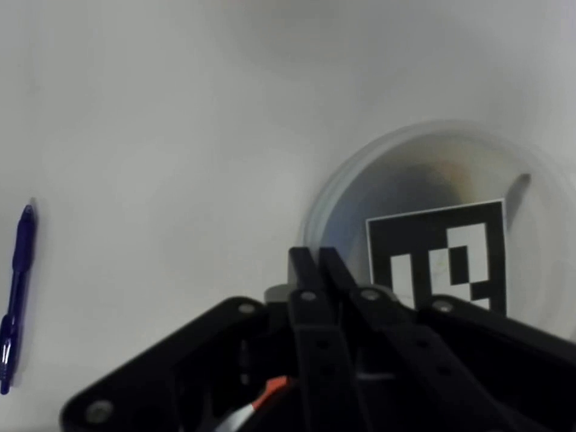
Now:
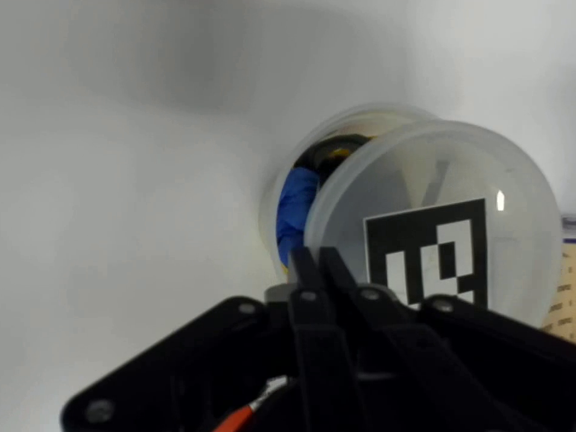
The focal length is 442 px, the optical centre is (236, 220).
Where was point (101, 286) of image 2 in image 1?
[177, 252]
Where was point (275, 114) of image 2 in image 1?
[358, 89]
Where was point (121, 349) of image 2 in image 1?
[192, 309]
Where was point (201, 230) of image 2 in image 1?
[270, 209]
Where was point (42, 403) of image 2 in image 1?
[128, 341]
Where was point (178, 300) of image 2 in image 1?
[244, 273]
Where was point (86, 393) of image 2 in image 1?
on the gripper
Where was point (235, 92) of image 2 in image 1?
[315, 66]
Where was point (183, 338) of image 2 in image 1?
on the gripper
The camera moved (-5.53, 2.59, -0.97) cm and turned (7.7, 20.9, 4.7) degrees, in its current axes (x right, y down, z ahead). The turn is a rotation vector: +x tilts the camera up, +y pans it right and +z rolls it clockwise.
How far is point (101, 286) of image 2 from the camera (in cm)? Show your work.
Same point in image 1: (177, 252)
Lens distortion: small
Without the rotation = (177, 252) rotated by (-7.7, -20.9, -4.7) degrees = (-1, 334)
Parallax in x = -1 − 101 = -102 px
Pixels from centre = -1 − 236 = -237 px
Depth = (focal length × move right − pixels from centre × move ahead) / parallax = (442 × (-5.53) − (-237) × (-0.97)) / (-102) = (-2444.26 − 229.89) / (-102) = -2674.15 / (-102) = 26.2 cm
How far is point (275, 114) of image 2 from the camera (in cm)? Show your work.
Same point in image 1: (358, 89)
Lens distortion: small
Without the rotation = (358, 89) rotated by (-7.7, -20.9, -4.7) degrees = (184, 152)
Parallax in x = 184 − 275 = -91 px
Pixels from centre = 184 − 236 = -52 px
Depth = (focal length × move right − pixels from centre × move ahead) / parallax = (442 × (-5.53) − (-52) × (-0.97)) / (-91) = (-2444.26 − 50.44) / (-91) = -2494.7 / (-91) = 27.4 cm
